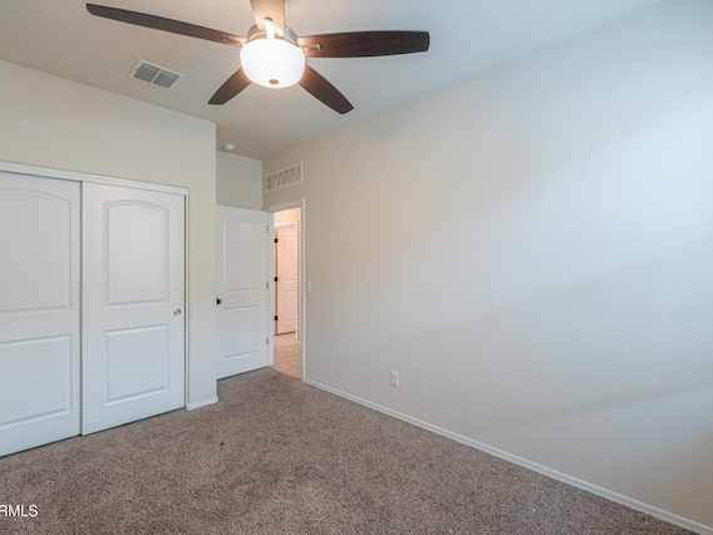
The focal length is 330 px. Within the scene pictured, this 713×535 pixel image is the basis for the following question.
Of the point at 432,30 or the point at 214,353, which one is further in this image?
the point at 214,353

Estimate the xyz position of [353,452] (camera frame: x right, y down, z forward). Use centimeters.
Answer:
(-3, 134, 242)

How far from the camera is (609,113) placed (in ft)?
6.45

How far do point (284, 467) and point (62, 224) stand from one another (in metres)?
2.44

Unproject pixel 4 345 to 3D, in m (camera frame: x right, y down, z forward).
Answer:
(-2.45, 0.55, 2.28)

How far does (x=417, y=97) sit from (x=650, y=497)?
3008mm

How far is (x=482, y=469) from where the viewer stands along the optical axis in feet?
7.37

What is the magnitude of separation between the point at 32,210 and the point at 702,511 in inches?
176

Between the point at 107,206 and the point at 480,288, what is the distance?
9.94 feet

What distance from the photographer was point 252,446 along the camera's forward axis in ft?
8.15

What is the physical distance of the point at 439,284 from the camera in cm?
269

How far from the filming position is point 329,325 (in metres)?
3.54

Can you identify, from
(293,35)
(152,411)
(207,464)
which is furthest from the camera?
(152,411)

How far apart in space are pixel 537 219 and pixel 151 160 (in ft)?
10.2

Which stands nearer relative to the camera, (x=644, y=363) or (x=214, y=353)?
(x=644, y=363)

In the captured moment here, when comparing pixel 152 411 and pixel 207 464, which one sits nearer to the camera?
pixel 207 464

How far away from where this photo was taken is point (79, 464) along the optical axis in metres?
2.22

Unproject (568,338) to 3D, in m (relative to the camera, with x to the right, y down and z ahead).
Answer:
(1.32, 0.44, 2.12)

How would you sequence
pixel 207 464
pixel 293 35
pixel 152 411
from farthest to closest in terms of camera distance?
pixel 152 411, pixel 207 464, pixel 293 35

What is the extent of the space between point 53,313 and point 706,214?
4162 mm

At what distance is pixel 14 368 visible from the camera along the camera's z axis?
7.60 feet

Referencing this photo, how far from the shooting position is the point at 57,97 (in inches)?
95.8

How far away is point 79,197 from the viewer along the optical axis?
8.44 feet
